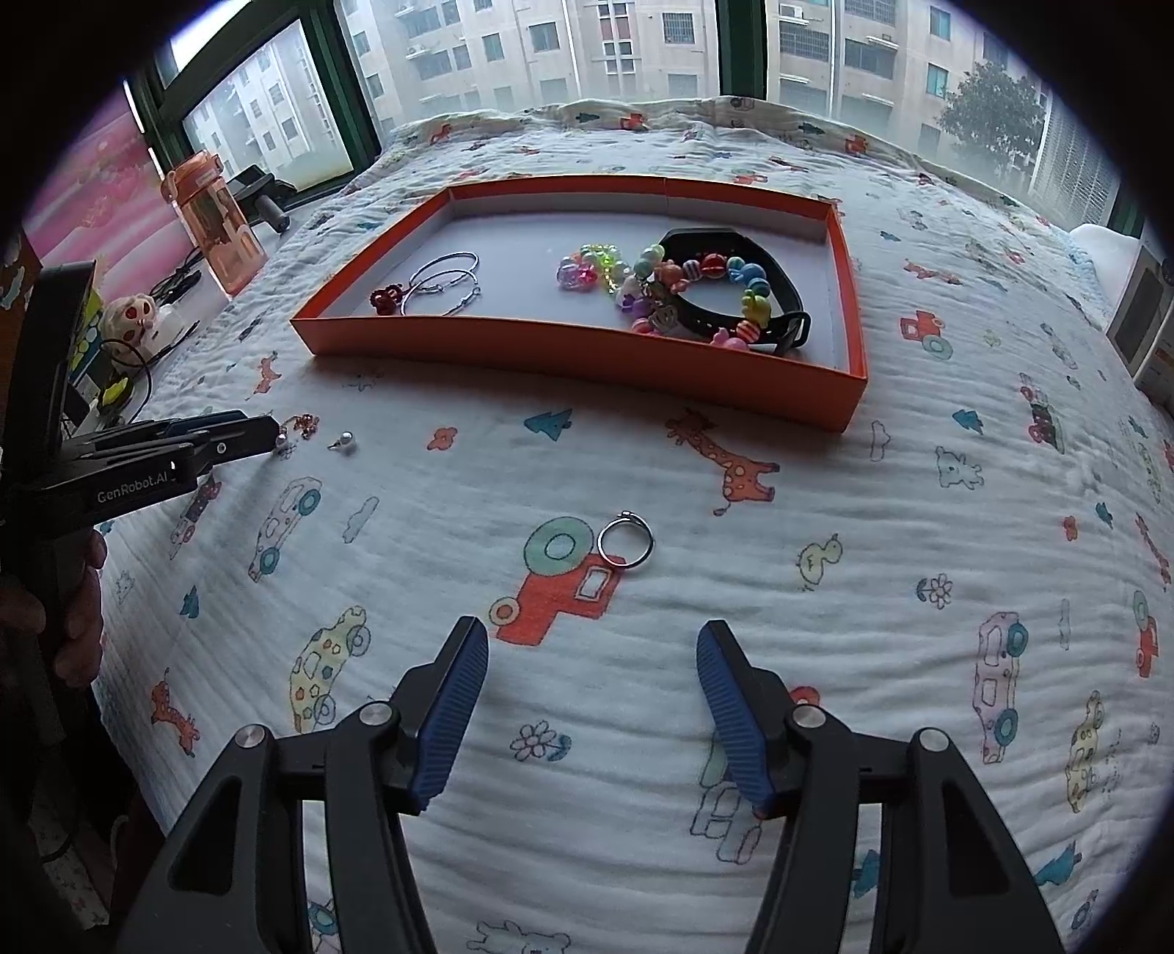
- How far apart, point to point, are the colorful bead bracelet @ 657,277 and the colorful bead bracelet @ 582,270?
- 0.056 m
